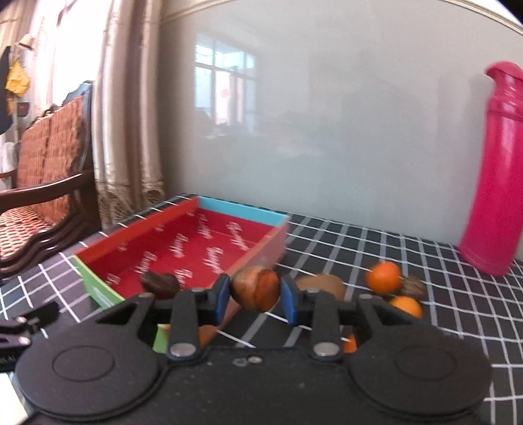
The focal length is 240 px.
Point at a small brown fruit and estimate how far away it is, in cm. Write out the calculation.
Location: (255, 286)
Endpoints: (255, 266), (255, 311)
Apparent size = 311 - 266 = 45 px
True size ≈ 2.3 cm
Distance from the camera = focal length · true size / apparent size = 240 · 2.3 / 45 = 12.3 cm
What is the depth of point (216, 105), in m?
0.56
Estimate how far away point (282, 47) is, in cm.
43.6
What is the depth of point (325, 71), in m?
0.42
